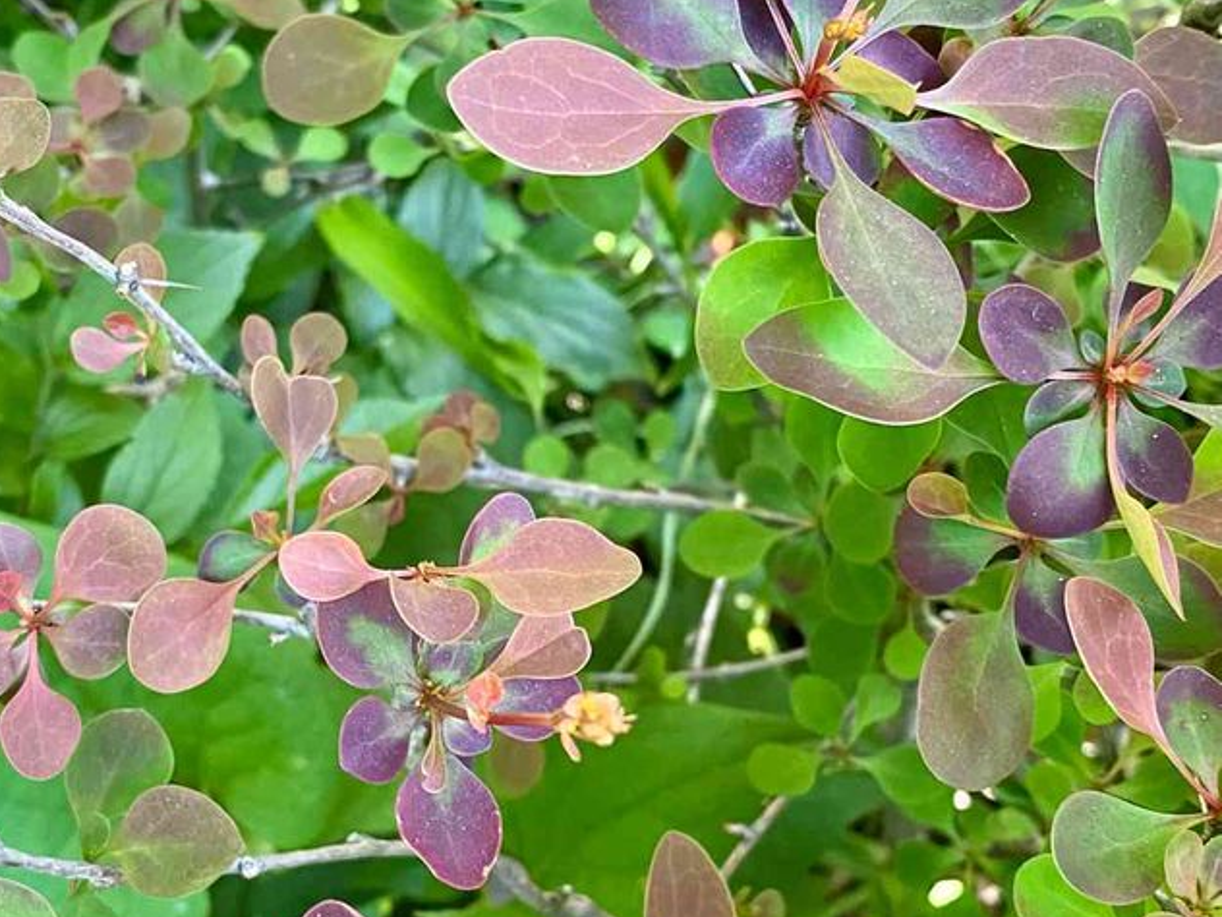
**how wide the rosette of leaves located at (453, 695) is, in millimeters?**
~39mm

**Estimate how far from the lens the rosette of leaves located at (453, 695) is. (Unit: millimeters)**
~226mm

